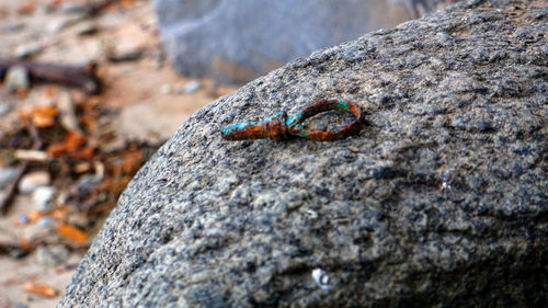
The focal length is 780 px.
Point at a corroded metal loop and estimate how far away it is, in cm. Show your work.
Position in the image: (295, 124)
Edges: (221, 134), (362, 116)
Apparent size = sqrt((362 - 221)^2 + (134 - 116)^2) = 142 px
True size: about 7.7 cm
Distance from the camera = focal length * true size / apparent size = 780 * 7.7 / 142 = 42.3 cm
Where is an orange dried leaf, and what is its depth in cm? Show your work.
Position in the image: (67, 144)
Edges: (48, 152), (84, 136)
Apparent size = sqrt((84 - 48)^2 + (152 - 136)^2) = 39 px
True size: about 4.0 cm
Distance from the camera = focal length * true size / apparent size = 780 * 4.0 / 39 = 80.0 cm
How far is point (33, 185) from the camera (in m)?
0.724
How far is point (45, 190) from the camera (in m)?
0.716
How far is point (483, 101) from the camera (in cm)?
43.4
